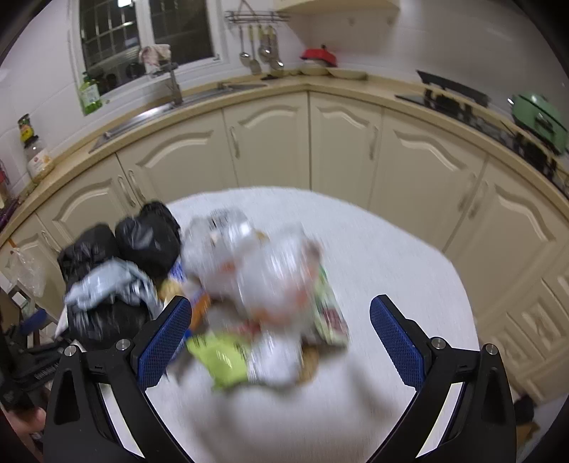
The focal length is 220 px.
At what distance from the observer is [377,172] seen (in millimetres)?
825

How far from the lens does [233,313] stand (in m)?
0.183

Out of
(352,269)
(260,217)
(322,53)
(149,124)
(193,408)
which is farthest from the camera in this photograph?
(322,53)

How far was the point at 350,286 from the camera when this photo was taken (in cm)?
22.2

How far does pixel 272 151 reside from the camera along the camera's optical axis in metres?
0.969

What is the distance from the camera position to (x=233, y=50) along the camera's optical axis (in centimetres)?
102.0

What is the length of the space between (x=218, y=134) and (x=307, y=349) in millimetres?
822

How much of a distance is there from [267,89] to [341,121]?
13.51 inches

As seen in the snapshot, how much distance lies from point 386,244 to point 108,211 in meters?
0.915

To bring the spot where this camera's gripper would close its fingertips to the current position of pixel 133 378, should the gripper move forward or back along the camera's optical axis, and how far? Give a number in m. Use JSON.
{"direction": "back", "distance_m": 0.082}

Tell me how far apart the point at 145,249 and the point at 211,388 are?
152mm

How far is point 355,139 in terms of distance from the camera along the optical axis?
829 mm

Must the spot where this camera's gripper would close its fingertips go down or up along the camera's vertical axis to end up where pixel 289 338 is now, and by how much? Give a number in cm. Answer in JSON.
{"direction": "down", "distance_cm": 3.0}

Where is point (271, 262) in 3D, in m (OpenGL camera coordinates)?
(-0.004, -0.015, -0.119)

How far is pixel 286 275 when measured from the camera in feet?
0.376

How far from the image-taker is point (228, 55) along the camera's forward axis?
1026mm

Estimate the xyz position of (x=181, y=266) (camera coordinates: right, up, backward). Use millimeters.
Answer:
(-103, -34, -214)

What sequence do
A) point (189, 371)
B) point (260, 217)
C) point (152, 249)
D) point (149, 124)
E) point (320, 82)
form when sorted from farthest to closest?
point (320, 82) > point (149, 124) > point (260, 217) > point (152, 249) > point (189, 371)

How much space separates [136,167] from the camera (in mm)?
657

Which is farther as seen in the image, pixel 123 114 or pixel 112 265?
pixel 123 114

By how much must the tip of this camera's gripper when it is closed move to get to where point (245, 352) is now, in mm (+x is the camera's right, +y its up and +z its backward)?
(-29, -63, -35)

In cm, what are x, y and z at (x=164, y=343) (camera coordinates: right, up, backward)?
(-4.9, -4.7, -7.6)

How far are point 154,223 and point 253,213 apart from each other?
0.144 m

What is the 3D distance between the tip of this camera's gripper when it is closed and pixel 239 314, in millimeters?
72

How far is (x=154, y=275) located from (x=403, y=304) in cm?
26.7

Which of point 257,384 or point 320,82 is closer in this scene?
point 257,384
